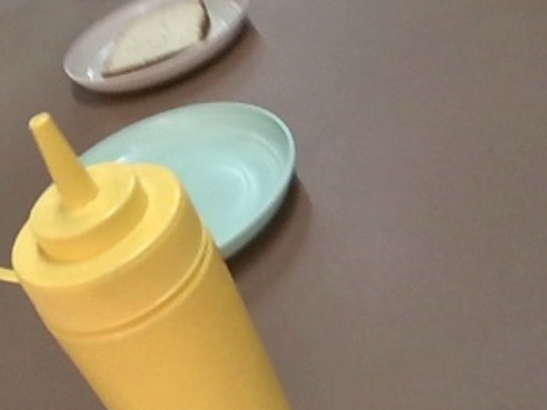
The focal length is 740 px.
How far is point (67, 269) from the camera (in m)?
0.222
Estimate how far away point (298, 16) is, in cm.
70.9
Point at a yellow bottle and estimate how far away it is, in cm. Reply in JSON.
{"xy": [124, 277], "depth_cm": 21.8}
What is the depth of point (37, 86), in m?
0.809
